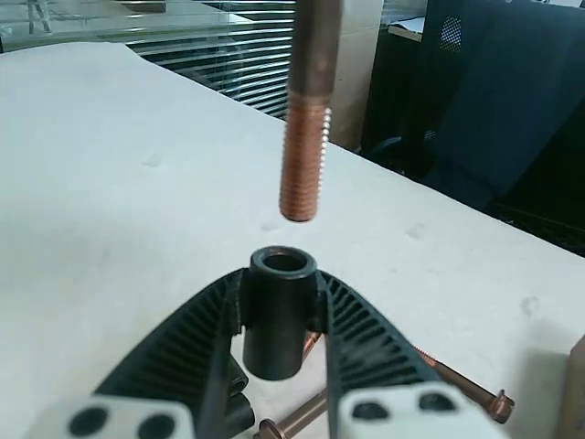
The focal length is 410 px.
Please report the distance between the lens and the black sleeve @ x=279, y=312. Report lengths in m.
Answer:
0.123
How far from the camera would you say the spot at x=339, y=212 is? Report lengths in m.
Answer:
0.410
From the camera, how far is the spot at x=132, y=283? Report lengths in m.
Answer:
0.287
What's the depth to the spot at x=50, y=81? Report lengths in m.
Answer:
0.534
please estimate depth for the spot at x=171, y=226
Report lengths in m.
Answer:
0.344
